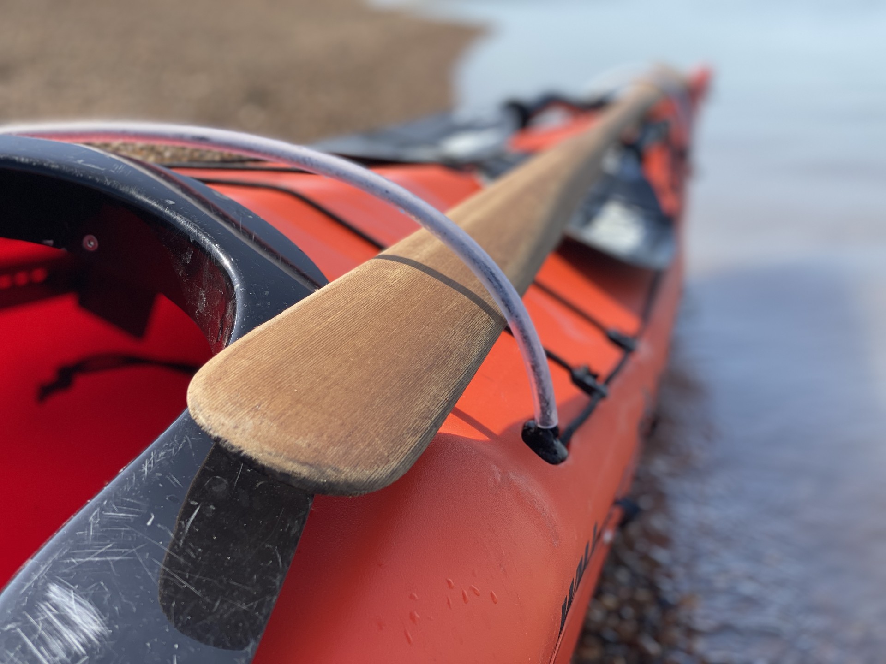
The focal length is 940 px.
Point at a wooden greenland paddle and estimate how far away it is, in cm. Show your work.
Position in the image: (393, 334)
Endpoints: (248, 458), (659, 97)
Apparent size = sqrt((659 - 248)^2 + (458 - 97)^2) = 547 px
True size ≈ 50.0 cm
Distance = focal length * true size / apparent size = 940 * 50.0 / 547 = 85.9 cm
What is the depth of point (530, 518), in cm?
97.4
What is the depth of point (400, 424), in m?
0.807
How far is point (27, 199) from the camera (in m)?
0.998
